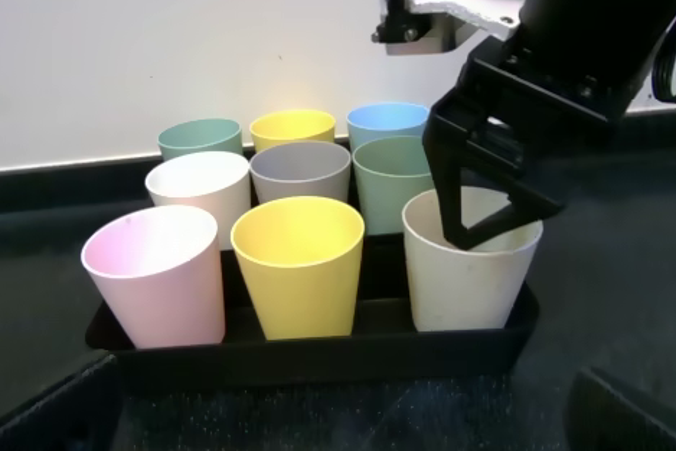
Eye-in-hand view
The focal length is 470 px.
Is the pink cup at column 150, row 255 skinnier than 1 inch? no
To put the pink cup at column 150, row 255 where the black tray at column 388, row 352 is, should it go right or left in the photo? right
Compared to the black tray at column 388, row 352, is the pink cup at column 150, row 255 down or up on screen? up
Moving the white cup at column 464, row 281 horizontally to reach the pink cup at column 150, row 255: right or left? left
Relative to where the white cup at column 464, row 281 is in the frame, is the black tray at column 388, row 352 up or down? down
